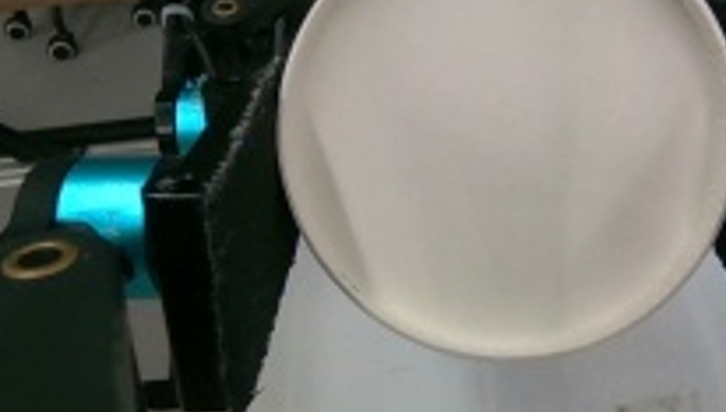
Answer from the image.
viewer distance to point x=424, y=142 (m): 0.098
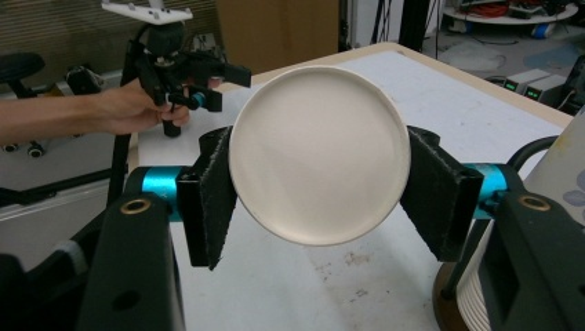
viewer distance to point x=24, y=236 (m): 1.266
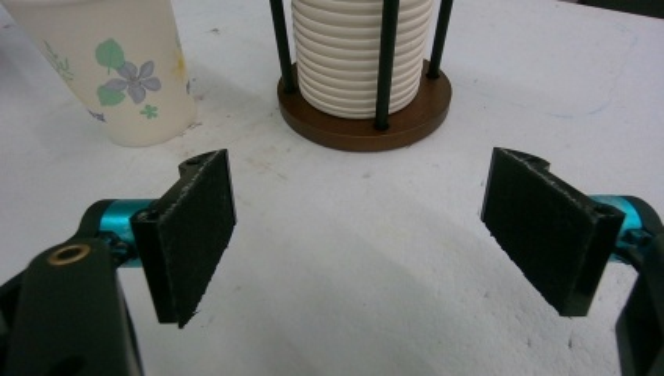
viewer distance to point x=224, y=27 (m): 0.307
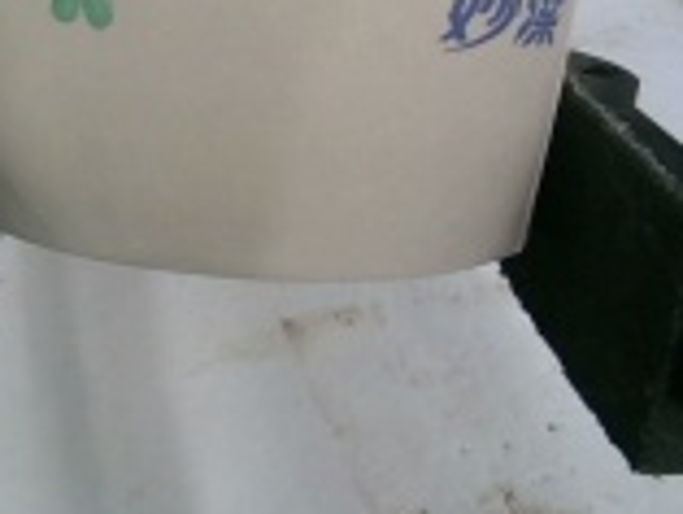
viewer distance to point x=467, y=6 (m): 0.073
